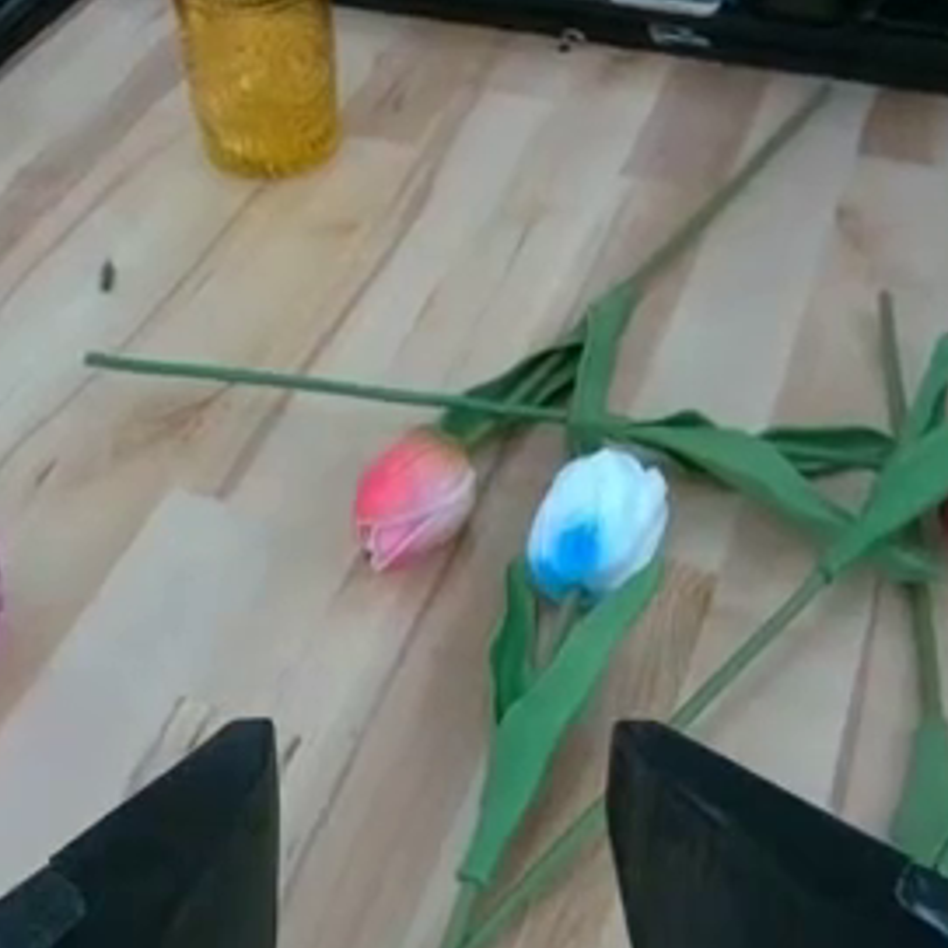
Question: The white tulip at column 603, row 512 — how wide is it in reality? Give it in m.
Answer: 0.035m

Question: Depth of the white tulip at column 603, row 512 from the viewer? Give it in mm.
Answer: 320mm

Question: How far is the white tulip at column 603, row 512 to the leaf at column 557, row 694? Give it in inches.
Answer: 2.2in

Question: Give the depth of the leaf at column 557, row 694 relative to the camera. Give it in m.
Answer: 0.300m

